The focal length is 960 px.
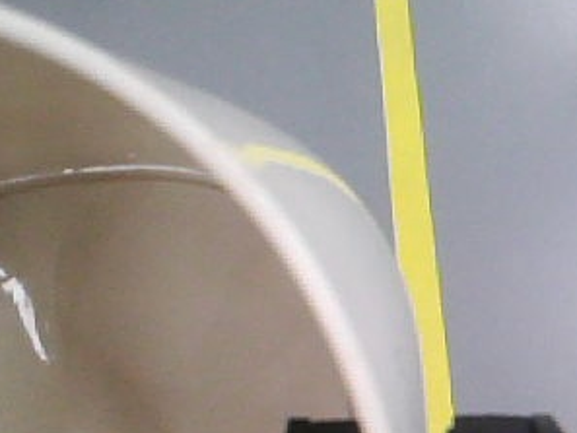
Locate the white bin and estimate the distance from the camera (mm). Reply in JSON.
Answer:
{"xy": [53, 373], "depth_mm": 206}

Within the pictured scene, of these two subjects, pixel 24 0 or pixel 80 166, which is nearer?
pixel 80 166

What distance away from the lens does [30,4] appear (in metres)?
1.850

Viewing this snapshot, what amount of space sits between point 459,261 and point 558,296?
0.471ft

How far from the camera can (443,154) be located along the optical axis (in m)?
1.400

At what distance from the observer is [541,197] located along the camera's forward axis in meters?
1.310

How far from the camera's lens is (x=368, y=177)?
1.396 m

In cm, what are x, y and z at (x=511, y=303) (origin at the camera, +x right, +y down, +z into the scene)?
(28.7, 11.3, 121.6)

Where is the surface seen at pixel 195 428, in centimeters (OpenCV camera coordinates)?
(-1.9, 4.4, 20.3)

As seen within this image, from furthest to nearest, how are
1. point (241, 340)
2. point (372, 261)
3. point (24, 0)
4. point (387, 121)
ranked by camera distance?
point (24, 0) → point (387, 121) → point (241, 340) → point (372, 261)

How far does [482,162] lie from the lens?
1374 millimetres

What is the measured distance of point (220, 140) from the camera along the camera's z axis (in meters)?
0.113

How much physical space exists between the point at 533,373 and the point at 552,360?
31 mm

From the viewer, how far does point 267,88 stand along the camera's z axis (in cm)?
156.5

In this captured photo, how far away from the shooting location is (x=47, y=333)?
0.206 metres

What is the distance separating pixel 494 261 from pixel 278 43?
0.584 m

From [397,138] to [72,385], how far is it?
1.257 metres

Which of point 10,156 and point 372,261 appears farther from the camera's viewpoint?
point 10,156
